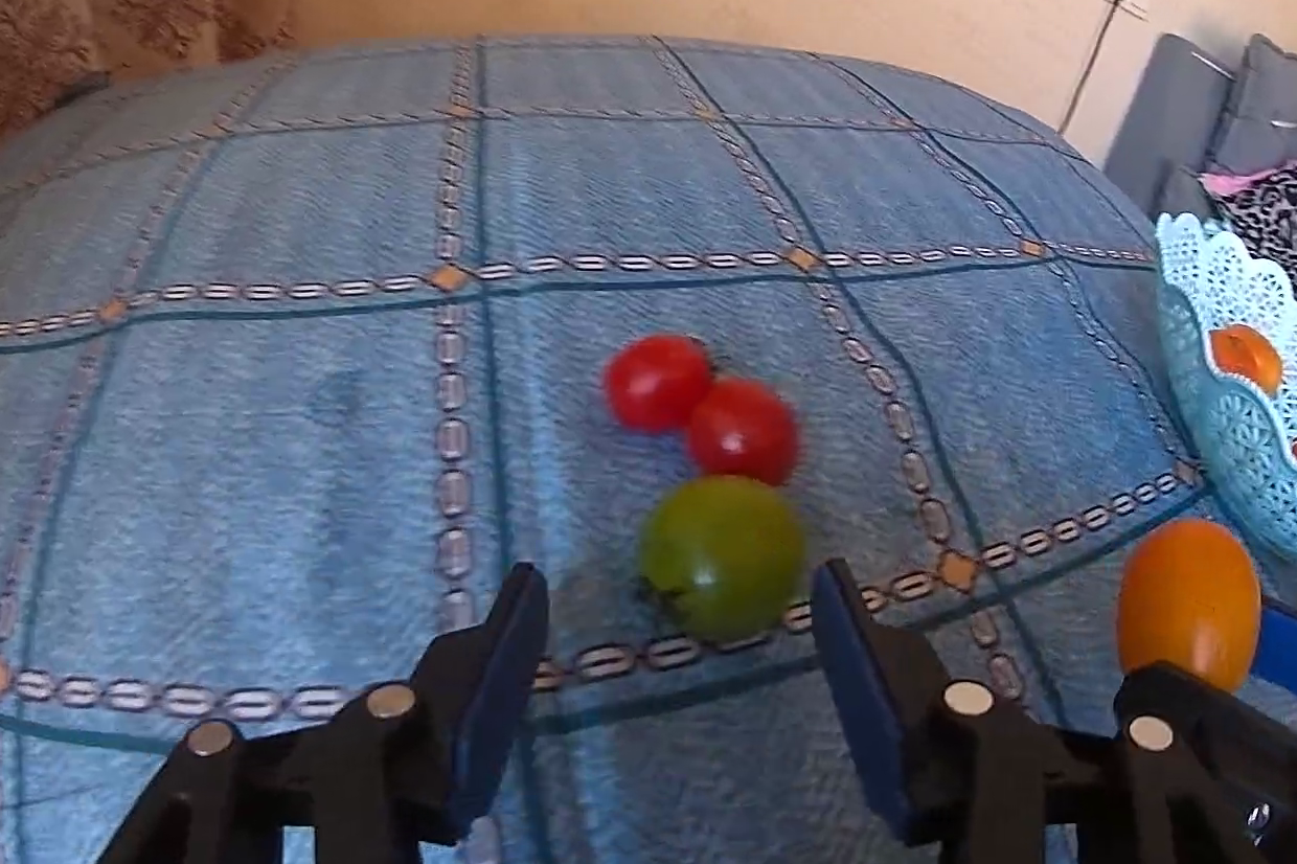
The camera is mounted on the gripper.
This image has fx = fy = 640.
**Question:** narrower than 0.5 inches, the green fruit? True or false?
**Answer:** False

**Question:** At what distance from the camera does the blue patterned cloth appear, in inches? Just the number.
**Answer:** 5.9

**Question:** What depth does the camera see the green fruit at, in inches? Just the number.
**Answer:** 4.8

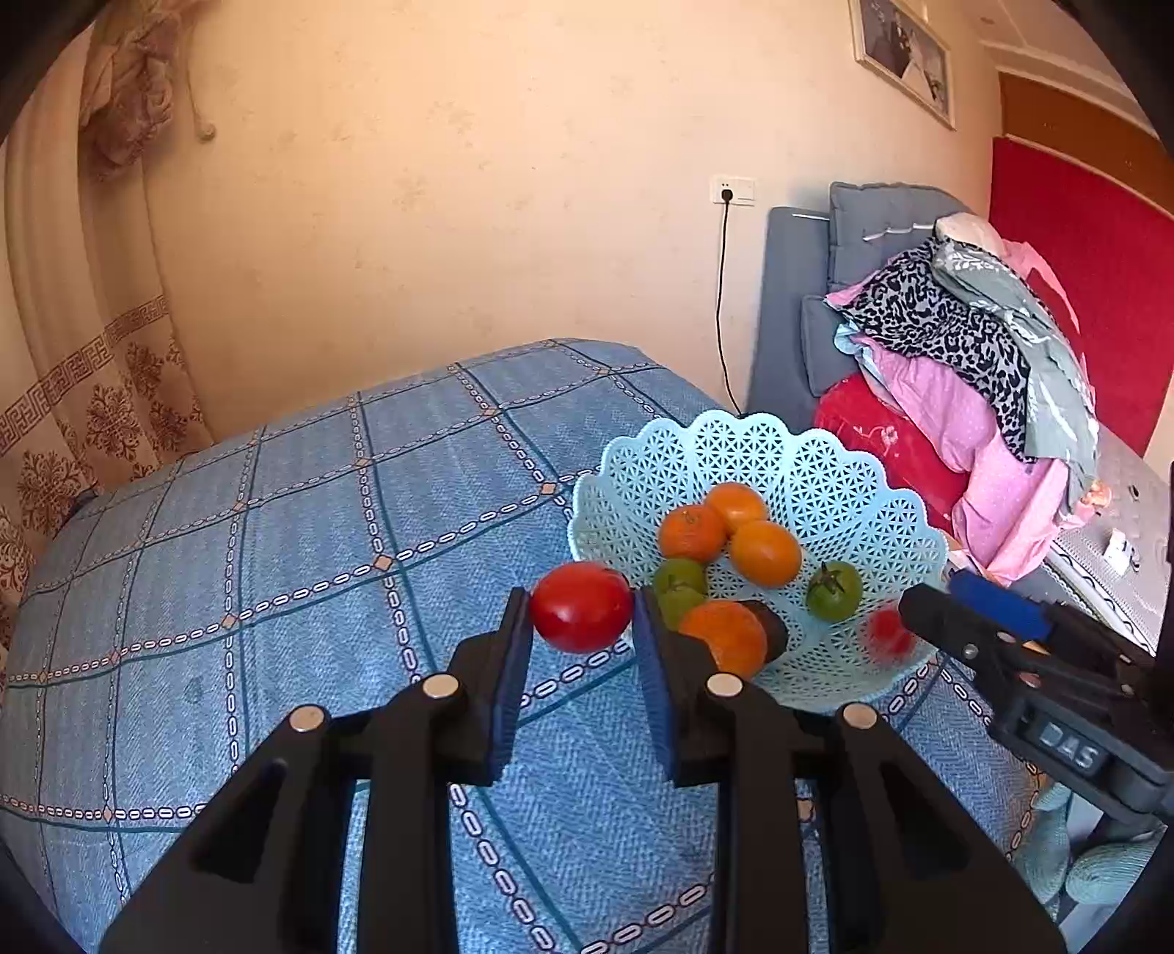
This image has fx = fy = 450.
**Question:** At what distance from the camera does the green tomato at (833, 591) appear, in inches? Just the number.
**Answer:** 8.3

**Question:** What depth does the camera see the red tomato at (580, 604) at, in inches? Just the number.
**Answer:** 4.5

